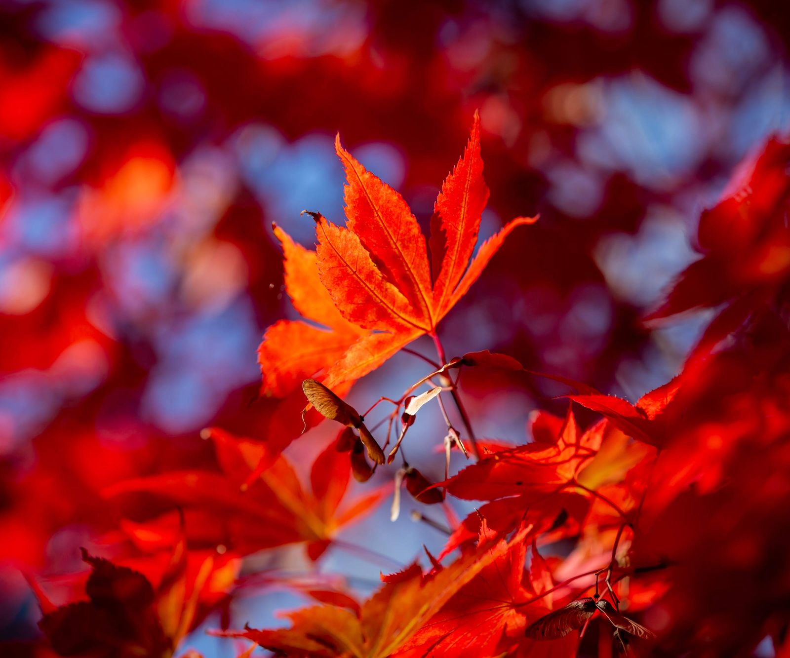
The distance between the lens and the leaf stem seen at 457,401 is 16.5 cm.
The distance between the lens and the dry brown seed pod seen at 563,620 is 13.8 cm.
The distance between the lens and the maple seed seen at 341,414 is 14.4 cm.
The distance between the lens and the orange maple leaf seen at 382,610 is 14.8 cm.
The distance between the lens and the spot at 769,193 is 18.7 cm.
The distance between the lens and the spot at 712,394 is 17.0 cm.
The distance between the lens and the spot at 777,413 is 16.8 cm.
